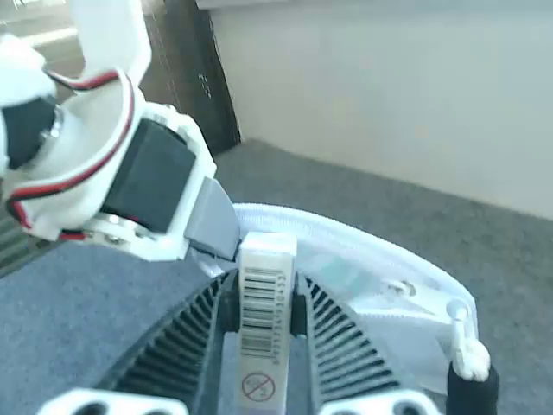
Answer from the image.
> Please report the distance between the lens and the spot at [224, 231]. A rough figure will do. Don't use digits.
Six inches.
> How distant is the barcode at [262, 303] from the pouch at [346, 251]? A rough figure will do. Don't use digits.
Two inches.
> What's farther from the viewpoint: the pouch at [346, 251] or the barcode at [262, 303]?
The pouch.
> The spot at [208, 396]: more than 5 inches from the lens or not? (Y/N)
N.
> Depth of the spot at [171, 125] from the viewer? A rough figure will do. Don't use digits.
Five inches.
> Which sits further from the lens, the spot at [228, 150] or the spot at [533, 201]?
The spot at [228, 150].
